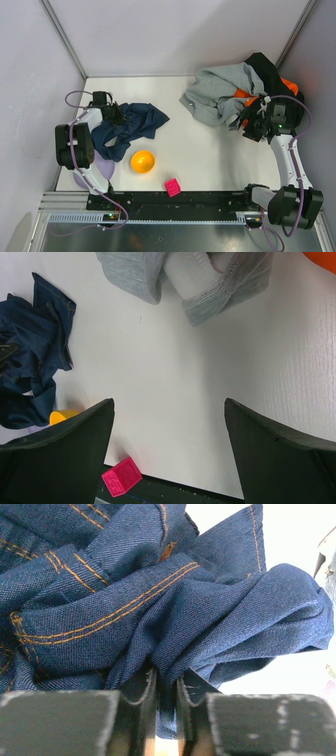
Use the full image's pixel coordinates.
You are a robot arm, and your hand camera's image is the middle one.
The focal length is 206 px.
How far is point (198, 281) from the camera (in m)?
0.155
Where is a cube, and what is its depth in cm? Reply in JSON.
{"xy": [121, 477], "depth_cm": 43.1}
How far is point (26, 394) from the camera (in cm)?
59.4
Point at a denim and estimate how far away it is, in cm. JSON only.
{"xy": [31, 368], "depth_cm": 51.0}
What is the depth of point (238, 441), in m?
0.119
